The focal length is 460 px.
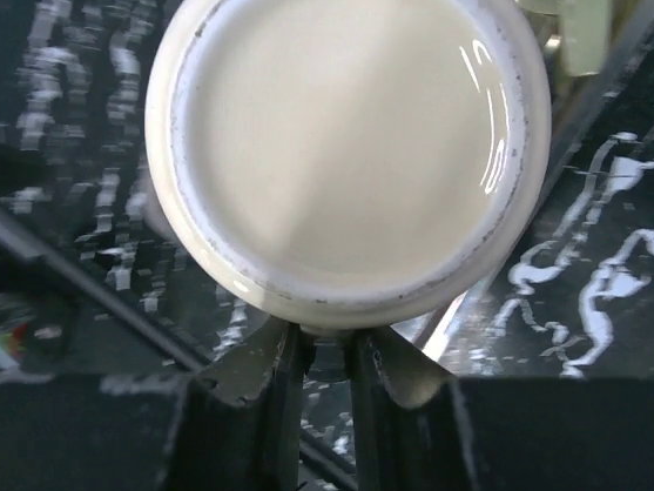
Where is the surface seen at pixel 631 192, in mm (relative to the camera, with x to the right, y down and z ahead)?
(168, -29, 249)

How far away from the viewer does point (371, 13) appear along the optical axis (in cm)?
8.1

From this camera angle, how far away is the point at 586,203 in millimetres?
258

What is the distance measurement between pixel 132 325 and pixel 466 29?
0.387m

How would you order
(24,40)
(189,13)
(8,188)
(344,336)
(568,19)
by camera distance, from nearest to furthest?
(189,13), (344,336), (568,19), (8,188), (24,40)

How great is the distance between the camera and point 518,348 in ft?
0.920

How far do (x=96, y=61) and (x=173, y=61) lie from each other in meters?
0.359

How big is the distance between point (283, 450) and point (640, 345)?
0.857 feet

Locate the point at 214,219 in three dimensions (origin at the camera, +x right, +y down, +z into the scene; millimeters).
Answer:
(-23, -5, 92)

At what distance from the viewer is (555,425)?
0.032 m

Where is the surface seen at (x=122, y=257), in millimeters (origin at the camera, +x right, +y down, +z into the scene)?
(-175, 10, 394)

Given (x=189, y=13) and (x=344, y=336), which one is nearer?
(x=189, y=13)

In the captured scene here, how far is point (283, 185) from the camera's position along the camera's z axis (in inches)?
3.52

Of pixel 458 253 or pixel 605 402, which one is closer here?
pixel 605 402

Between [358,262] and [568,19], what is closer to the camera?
[358,262]

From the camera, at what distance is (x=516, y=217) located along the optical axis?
0.089 meters

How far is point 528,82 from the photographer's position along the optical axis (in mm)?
85

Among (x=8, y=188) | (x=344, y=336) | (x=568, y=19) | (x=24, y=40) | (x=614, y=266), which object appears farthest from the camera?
(x=24, y=40)

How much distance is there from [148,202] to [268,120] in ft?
1.043

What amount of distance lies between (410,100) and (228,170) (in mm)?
37

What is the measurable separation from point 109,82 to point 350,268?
368 millimetres

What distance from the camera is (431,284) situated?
0.092 m

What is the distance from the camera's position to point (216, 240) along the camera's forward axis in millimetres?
93
